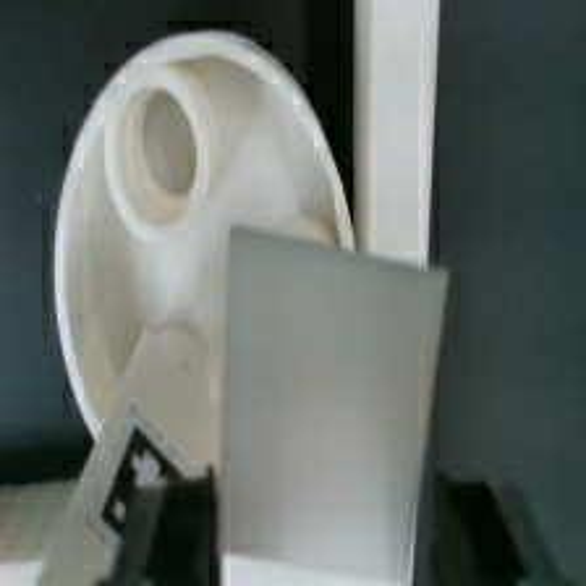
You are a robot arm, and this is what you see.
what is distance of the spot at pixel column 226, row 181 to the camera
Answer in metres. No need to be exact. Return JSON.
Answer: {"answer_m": 0.15}
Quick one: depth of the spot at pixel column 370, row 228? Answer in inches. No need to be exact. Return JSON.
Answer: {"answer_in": 5}
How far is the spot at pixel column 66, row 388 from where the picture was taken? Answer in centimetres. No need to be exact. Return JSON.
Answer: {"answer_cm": 17}
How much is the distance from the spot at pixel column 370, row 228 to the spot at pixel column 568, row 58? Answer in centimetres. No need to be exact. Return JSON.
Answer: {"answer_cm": 9}
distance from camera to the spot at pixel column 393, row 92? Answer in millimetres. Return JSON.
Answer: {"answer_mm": 125}
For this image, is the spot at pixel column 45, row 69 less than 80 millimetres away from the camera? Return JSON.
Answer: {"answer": false}
